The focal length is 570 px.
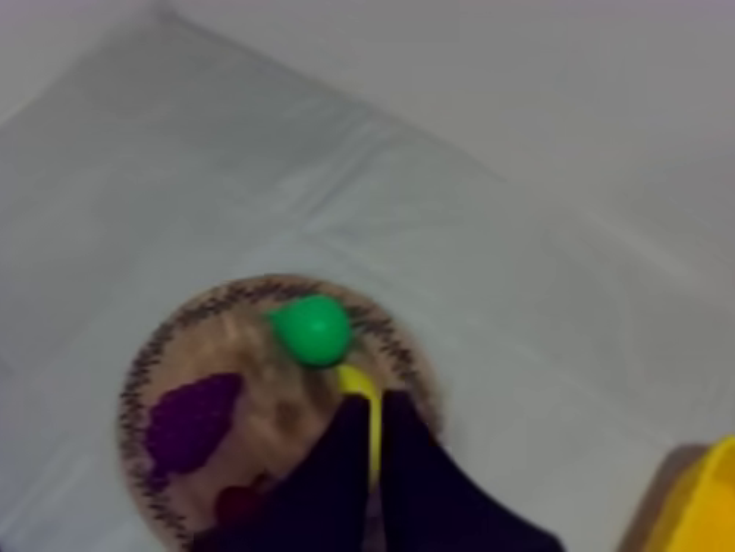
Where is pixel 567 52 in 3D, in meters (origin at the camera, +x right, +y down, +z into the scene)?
(0.199, -0.227, 0.519)

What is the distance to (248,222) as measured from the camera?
2.032 feet

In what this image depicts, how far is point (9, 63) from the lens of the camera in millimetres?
705

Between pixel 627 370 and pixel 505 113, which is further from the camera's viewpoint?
pixel 505 113

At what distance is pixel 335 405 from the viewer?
20.19 inches

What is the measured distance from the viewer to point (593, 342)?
1.785 feet

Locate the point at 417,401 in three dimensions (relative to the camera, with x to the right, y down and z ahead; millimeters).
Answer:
(45, 113, 506)

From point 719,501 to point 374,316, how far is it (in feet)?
1.295

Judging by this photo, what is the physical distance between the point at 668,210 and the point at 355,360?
378mm

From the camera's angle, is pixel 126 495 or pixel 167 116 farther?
pixel 167 116

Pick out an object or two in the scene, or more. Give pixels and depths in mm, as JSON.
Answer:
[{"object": "board", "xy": [250, 353], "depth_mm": 538}, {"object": "grapes", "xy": [192, 422], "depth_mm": 466}]

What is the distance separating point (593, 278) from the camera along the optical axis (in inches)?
22.91

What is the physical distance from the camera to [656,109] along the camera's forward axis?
19.48 inches

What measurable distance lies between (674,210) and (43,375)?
27.74 inches

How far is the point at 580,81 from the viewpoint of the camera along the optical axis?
1.749 feet

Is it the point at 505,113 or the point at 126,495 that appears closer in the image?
the point at 126,495

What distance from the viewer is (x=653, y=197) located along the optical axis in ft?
1.867

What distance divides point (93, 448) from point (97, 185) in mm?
329
